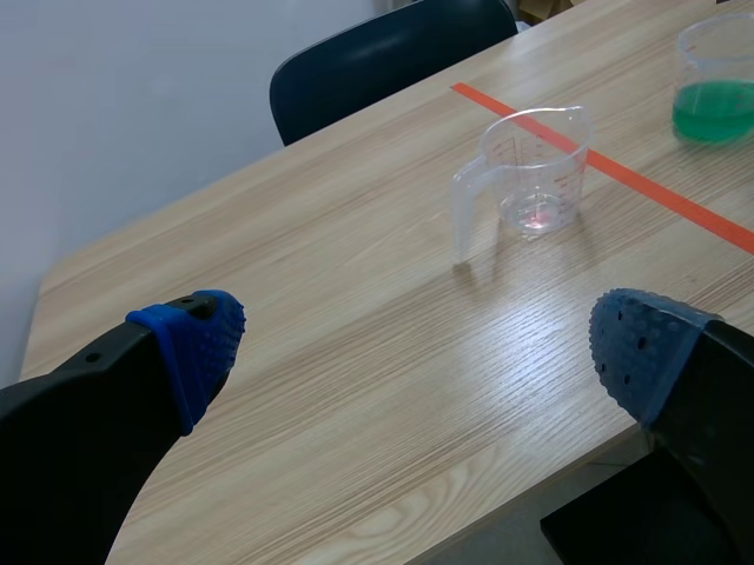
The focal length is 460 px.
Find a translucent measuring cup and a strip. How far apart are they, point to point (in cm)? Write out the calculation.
Translucent measuring cup: at (533, 175), depth ≈ 37.2 cm
Strip: at (695, 212), depth ≈ 39.2 cm
Gap across the image ≈ 14.9 cm
Depth gap = 39.2 - 37.2 = 2.0 cm
Distance = √(gap across the image² + depth gap²) = √(14.9² + 2.0²) = 15.0 cm
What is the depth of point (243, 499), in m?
0.333
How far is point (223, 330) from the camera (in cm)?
10.5
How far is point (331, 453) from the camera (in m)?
0.338
